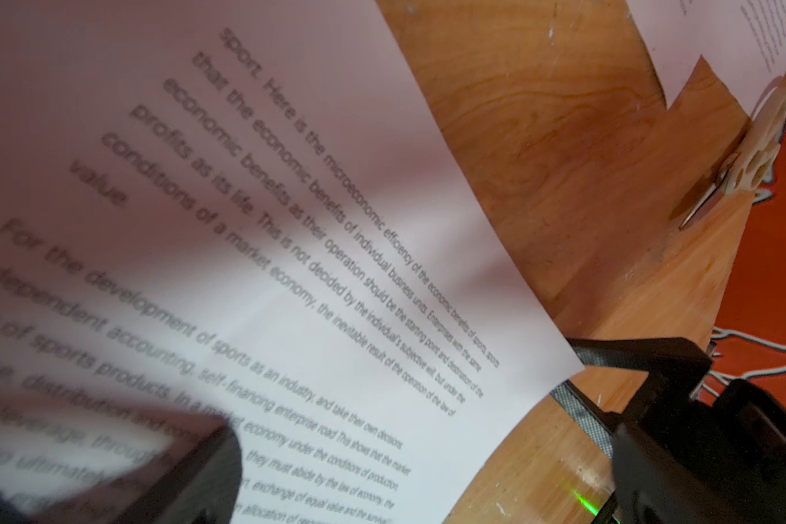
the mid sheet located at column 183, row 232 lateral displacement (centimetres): left 4.5
